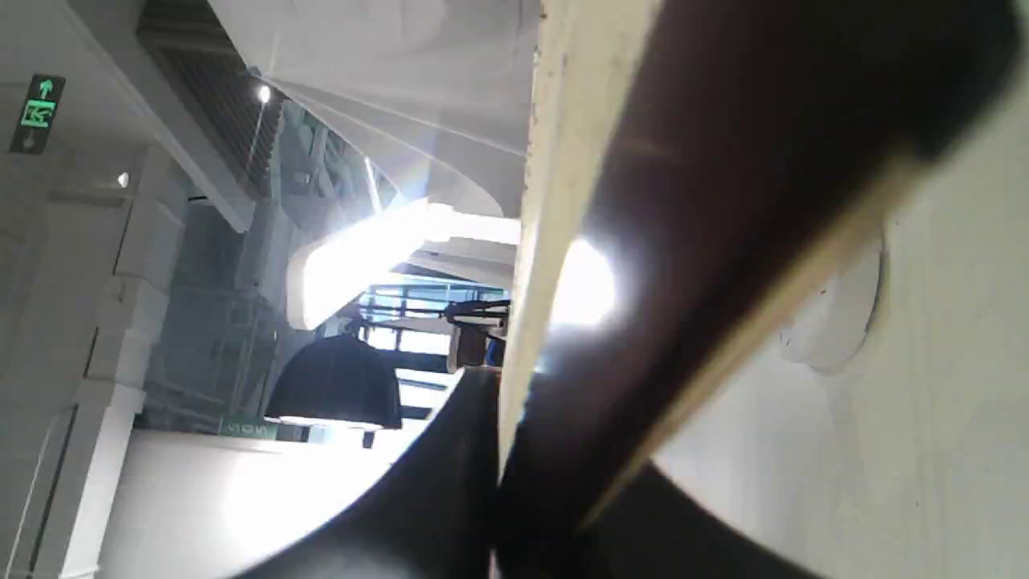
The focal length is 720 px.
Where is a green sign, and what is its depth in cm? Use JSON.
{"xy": [35, 113], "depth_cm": 350.8}
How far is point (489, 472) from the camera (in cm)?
8.4
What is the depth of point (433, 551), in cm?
6.4
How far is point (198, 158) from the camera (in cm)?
458.8
